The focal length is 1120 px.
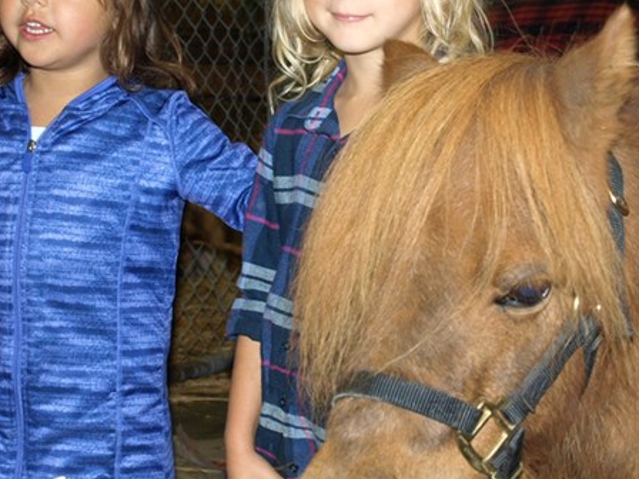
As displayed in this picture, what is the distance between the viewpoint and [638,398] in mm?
1768

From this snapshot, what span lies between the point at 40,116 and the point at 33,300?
390mm

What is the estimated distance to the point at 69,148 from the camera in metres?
2.26

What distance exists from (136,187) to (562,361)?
1.02m

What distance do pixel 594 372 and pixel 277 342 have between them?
59 centimetres

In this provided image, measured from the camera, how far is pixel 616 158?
173 cm

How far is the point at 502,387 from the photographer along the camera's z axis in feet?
5.13

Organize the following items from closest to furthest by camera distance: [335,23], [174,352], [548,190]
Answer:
1. [548,190]
2. [335,23]
3. [174,352]

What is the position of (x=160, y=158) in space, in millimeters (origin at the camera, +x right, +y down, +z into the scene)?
(-324, -164, 2298)

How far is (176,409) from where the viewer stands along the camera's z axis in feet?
17.6

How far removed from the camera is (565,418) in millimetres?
1709

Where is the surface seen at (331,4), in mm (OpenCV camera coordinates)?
(22, -414, 1974)

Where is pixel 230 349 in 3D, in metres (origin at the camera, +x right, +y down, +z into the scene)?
(-0.45, 0.57, 5.73)

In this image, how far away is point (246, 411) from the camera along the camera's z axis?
210 cm

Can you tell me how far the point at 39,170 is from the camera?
2.25 meters

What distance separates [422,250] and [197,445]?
3492 mm

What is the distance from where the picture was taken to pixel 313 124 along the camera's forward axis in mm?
2048

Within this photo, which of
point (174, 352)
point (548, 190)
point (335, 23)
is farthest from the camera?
point (174, 352)

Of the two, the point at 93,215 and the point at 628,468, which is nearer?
the point at 628,468

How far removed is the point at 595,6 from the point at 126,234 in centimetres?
322

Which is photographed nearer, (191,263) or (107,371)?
(107,371)

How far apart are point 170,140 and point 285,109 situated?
12.8 inches

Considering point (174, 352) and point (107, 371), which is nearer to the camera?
point (107, 371)
